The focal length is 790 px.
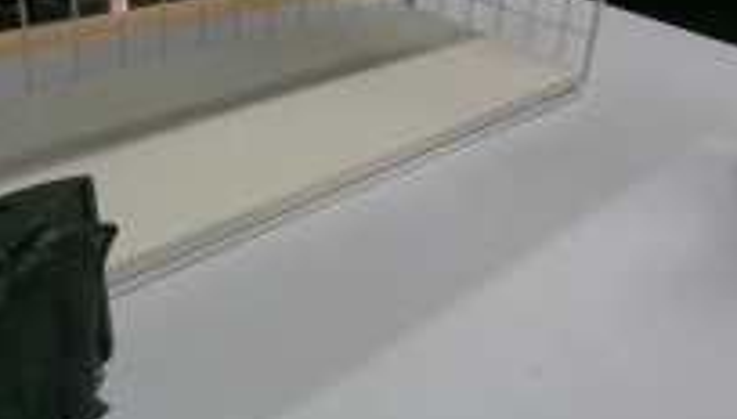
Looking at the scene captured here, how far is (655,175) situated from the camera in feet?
1.347

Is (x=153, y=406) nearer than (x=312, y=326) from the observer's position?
Yes

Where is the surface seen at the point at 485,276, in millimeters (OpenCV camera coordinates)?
(49, 27, 321)

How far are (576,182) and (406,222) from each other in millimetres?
101

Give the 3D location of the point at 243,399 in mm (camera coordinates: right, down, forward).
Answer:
(-39, 61, 256)

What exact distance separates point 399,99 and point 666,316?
0.627 ft

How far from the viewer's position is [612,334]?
11.64 inches

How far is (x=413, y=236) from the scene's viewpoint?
343 mm

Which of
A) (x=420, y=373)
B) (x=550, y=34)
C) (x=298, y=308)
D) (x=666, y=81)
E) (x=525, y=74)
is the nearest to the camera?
(x=420, y=373)

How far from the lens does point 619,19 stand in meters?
0.647

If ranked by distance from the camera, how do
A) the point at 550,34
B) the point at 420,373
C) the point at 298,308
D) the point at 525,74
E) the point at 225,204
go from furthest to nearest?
the point at 550,34
the point at 525,74
the point at 225,204
the point at 298,308
the point at 420,373

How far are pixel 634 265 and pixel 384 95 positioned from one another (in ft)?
0.553

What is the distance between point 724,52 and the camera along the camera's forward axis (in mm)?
597

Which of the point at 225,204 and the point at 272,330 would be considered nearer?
the point at 272,330

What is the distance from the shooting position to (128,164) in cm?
34.6

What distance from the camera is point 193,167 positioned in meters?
0.349

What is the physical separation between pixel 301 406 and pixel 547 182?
7.64 inches

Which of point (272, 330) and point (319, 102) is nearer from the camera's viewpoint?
point (272, 330)

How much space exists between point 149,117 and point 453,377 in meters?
0.204

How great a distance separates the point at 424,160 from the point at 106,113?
15.7cm

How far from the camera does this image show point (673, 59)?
0.570 metres

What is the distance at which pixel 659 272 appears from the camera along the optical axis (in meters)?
0.334

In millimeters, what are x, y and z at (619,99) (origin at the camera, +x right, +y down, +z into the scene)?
(163, -71, 497)
